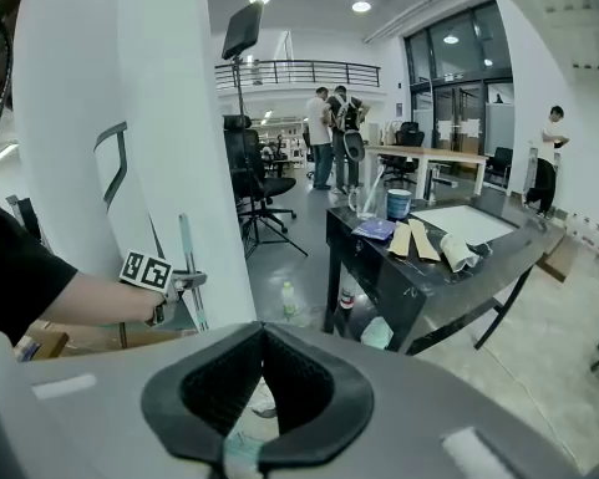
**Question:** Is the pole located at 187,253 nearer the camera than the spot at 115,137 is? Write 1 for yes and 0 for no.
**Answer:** 1

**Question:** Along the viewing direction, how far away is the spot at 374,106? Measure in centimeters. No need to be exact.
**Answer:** about 551 centimeters

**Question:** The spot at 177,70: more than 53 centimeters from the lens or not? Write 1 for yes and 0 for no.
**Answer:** 0

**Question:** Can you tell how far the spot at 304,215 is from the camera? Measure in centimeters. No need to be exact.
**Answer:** about 219 centimeters

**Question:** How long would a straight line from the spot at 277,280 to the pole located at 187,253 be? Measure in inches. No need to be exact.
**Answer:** about 33 inches

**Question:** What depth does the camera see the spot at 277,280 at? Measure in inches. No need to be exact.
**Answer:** about 48 inches

